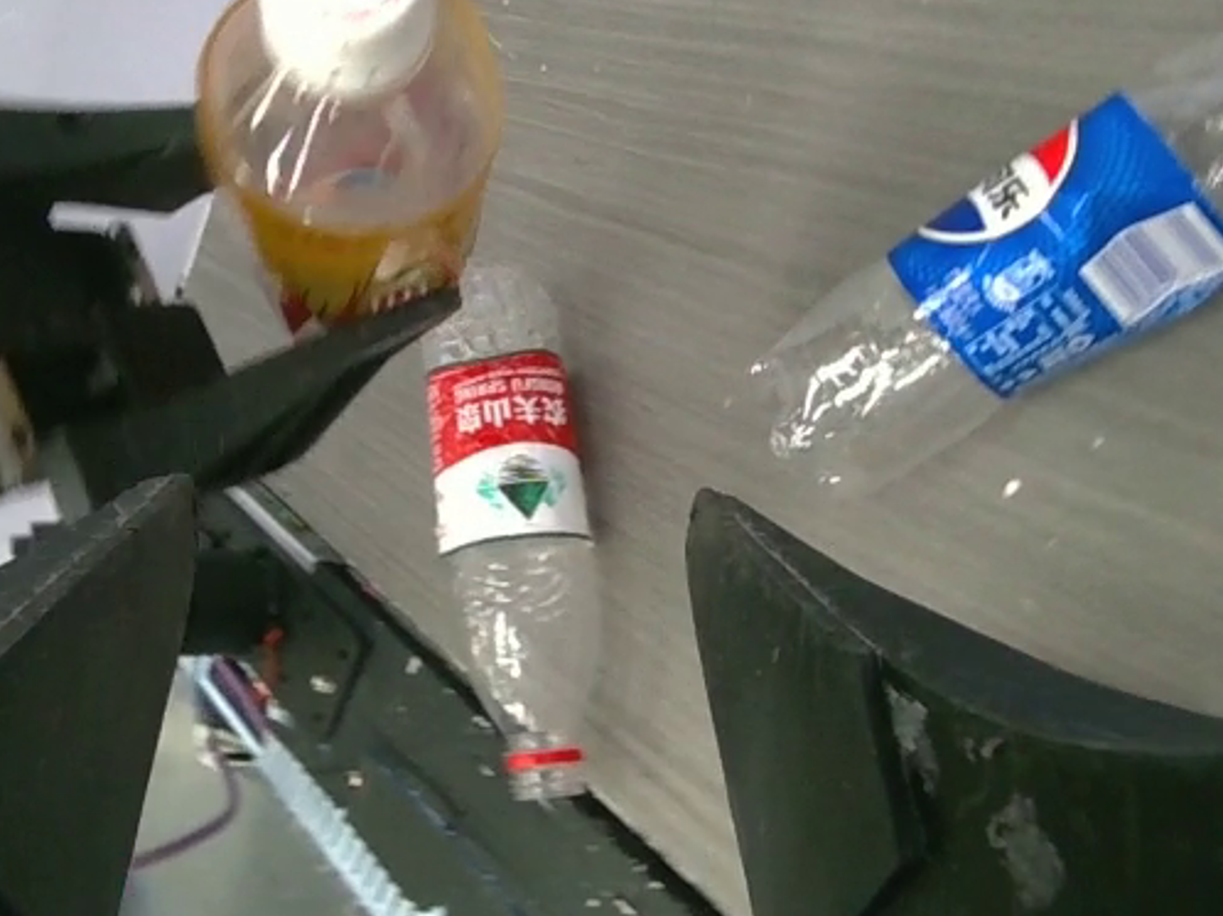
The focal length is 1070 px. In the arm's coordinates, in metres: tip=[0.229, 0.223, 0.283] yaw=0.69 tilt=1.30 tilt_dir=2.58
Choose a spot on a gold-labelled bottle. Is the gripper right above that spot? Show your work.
Gold-labelled bottle: at (345, 72)
Where the gripper would land: (1083, 609)
Error right in the image ≈ -0.021 m
Error up in the image ≈ 0.078 m
Image right, in the arm's axes = (cos(yaw), sin(yaw)) = (cos(0.69), sin(0.69)) = (0.771, 0.637)
Image up, in the arm's axes = (-sin(yaw), cos(yaw)) = (-0.637, 0.771)
Move = error right * image right + error up * image up = -0.021 * (0.771, 0.637) + 0.078 * (-0.637, 0.771) = (-0.066, 0.047) m
Target = tip + move = (0.229, 0.223) + (-0.066, 0.047) = (0.163, 0.270) m
Length of the move = sqrt((-0.066)^2 + 0.047^2) = 0.081 m
Lined up (within 0.02 m)? 0.081 >= 0.02, so no
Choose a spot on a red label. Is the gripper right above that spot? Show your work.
Red label: at (497, 399)
Where the gripper would land: (1083, 609)
Error right in the image ≈ -0.199 m
Error up in the image ≈ 0.095 m
Image right, in the arm's axes = (cos(yaw), sin(yaw)) = (cos(0.69), sin(0.69)) = (0.771, 0.637)
Image up, in the arm's axes = (-sin(yaw), cos(yaw)) = (-0.637, 0.771)
Move = error right * image right + error up * image up = -0.199 * (0.771, 0.637) + 0.095 * (-0.637, 0.771) = (-0.214, -0.054) m
Target = tip + move = (0.229, 0.223) + (-0.214, -0.054) = (0.015, 0.169) m
Length of the move = sqrt((-0.214)^2 + (-0.054)^2) = 0.221 m
Lined up (within 0.02 m)? 0.221 >= 0.02, so no
